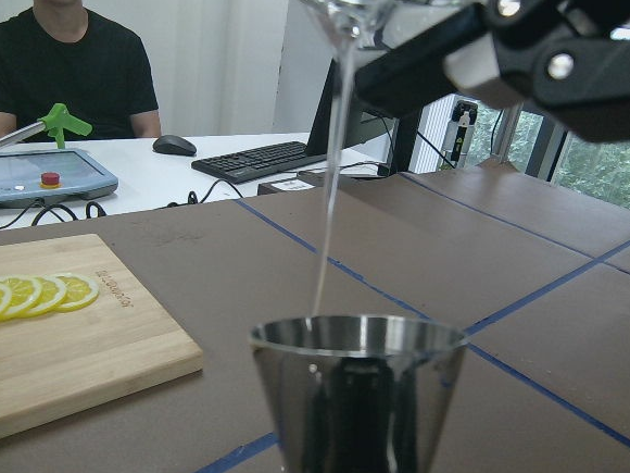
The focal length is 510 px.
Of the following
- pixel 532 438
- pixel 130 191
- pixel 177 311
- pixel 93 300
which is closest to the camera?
pixel 532 438

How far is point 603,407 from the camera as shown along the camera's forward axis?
43.9 centimetres

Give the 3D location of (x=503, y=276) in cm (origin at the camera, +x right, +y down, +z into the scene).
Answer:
(24.6, 5.3, 66.3)

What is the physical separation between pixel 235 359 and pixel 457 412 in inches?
7.29

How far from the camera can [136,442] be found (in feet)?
1.066

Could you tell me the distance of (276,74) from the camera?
2315 mm

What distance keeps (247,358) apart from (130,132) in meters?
1.286

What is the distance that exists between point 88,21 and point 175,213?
1.046 meters

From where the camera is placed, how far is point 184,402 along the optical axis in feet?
1.191

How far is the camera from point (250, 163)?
48.90 inches

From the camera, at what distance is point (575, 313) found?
59.8 cm

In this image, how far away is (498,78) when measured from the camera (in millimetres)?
109

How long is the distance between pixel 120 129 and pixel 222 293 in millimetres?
1171

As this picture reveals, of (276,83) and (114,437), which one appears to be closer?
(114,437)

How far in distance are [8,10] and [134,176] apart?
1534mm

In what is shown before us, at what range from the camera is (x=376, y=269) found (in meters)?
0.622

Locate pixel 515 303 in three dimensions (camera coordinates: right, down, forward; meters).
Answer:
(0.236, 0.079, 0.597)

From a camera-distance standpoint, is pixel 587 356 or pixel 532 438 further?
pixel 587 356

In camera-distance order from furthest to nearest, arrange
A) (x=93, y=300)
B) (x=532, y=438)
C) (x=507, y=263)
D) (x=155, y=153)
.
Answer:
(x=155, y=153)
(x=507, y=263)
(x=93, y=300)
(x=532, y=438)

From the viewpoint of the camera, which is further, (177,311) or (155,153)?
(155,153)

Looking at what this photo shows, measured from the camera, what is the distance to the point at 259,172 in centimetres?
120.3

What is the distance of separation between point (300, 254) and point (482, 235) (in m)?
0.331

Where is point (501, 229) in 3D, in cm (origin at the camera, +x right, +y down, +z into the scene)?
(30.5, -1.1, 83.2)
